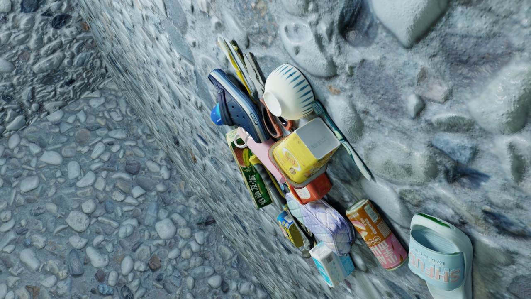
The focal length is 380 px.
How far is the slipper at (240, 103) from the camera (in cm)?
100.6
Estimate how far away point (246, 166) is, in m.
1.159
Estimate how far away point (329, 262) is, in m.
1.026
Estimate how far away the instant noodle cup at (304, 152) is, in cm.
79.9
